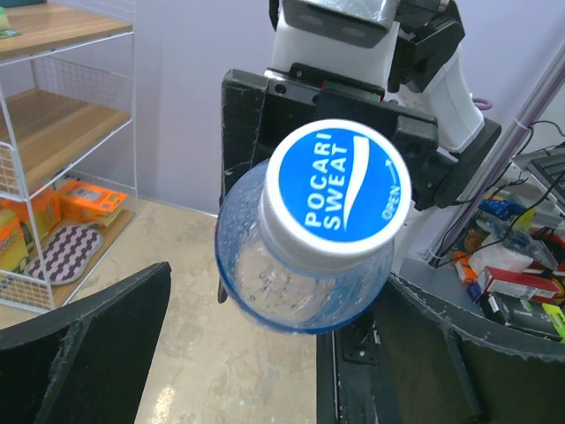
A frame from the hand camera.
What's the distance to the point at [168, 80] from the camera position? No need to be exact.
30 inches
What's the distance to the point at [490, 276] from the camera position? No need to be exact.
33 inches
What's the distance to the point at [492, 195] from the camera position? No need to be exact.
33 inches
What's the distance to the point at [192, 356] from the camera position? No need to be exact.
23 inches
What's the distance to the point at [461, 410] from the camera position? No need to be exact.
3 inches
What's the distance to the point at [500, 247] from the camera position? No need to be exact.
34 inches
